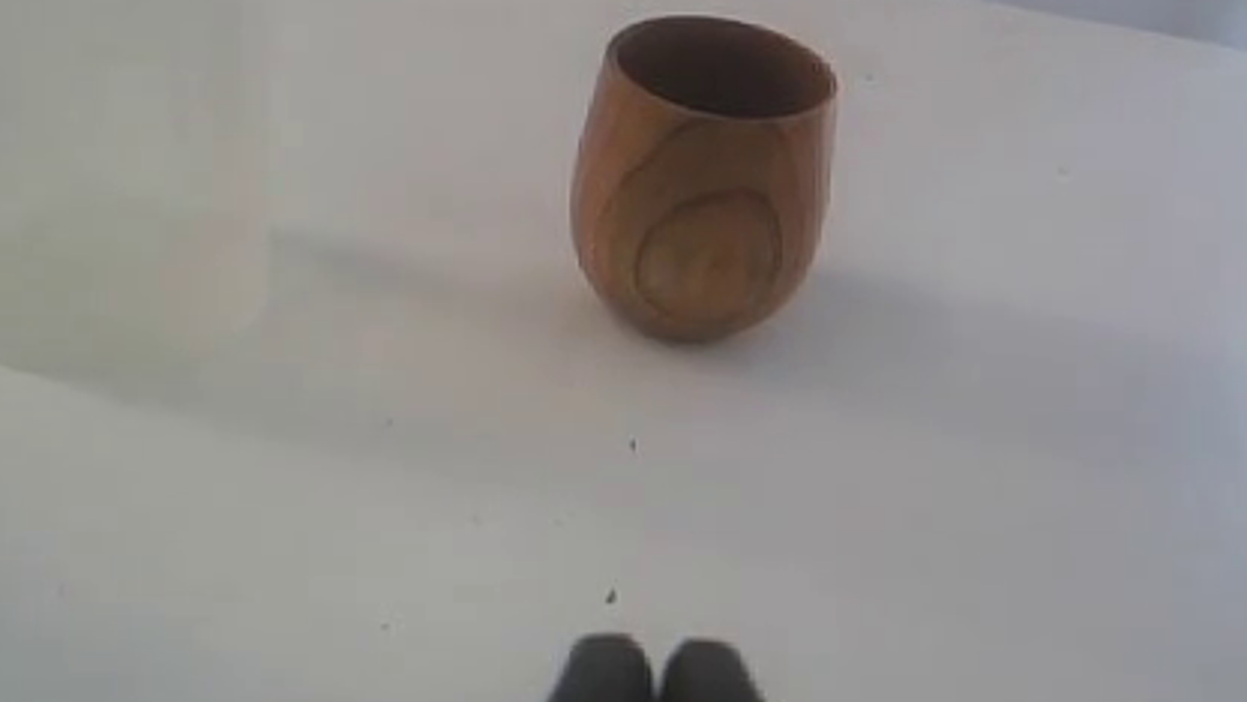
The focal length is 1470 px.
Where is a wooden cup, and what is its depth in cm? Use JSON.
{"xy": [699, 181], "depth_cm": 39.1}
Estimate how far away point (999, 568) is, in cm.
37.7
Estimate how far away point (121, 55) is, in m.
0.335
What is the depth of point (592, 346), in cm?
43.4
